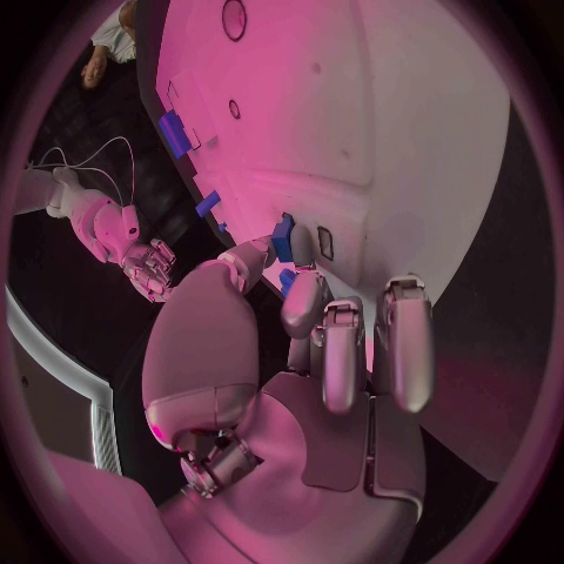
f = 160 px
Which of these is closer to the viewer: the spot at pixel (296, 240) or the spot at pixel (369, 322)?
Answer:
When the spot at pixel (296, 240) and the spot at pixel (369, 322) are compared by distance to the camera, the closer is the spot at pixel (296, 240).
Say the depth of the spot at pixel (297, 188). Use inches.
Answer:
The camera sees the spot at pixel (297, 188) at a depth of 4.2 inches.
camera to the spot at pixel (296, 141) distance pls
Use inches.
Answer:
The spot at pixel (296, 141) appears at a camera distance of 2.9 inches.
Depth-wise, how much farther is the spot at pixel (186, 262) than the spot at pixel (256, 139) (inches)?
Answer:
The distance from the camera to the spot at pixel (186, 262) exceeds that to the spot at pixel (256, 139) by 31.3 inches.
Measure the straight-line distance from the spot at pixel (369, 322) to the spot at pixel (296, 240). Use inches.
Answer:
As the crow flies, the spot at pixel (369, 322) to the spot at pixel (296, 240) is 3.7 inches.
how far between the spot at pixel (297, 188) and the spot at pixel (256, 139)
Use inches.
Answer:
The distance separating the spot at pixel (297, 188) and the spot at pixel (256, 139) is roughly 1.6 inches.
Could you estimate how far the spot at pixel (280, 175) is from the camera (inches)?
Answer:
Seen from the camera, the spot at pixel (280, 175) lies at a depth of 4.4 inches.
